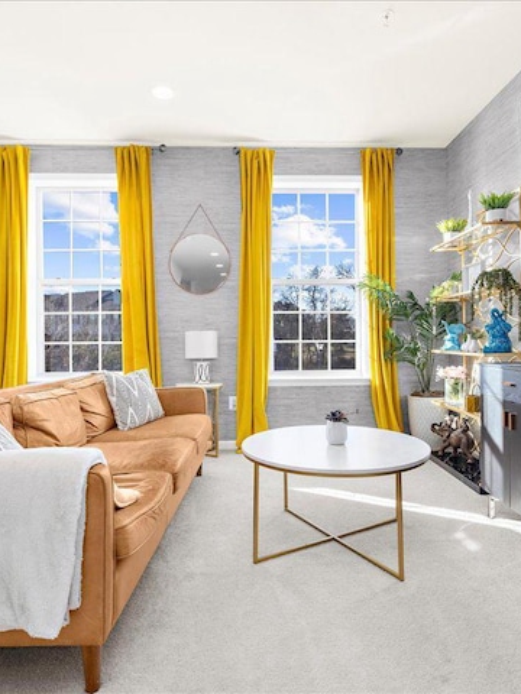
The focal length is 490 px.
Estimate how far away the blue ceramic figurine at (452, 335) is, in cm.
386.5
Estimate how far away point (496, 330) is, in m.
3.254
